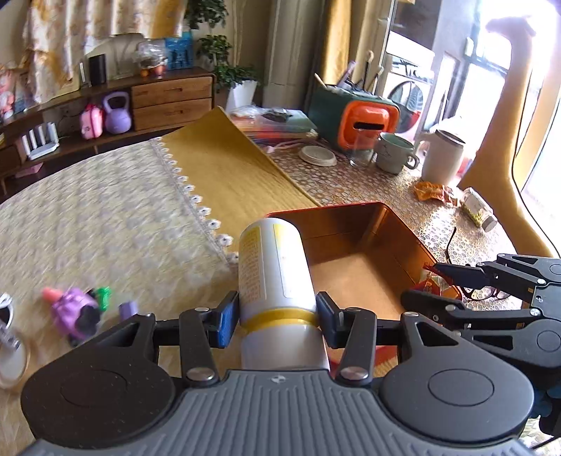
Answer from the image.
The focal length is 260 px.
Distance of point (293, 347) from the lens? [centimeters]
Roughly 10.2 centimeters.
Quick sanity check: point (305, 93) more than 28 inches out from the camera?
Yes
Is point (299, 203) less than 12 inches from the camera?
No
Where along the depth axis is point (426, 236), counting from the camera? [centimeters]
Roughly 40.1 centimeters from the viewpoint.
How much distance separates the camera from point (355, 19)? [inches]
Estimated at 45.6 inches.
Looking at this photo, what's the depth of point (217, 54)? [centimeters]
Point (217, 54) sits about 138.6 centimeters away.
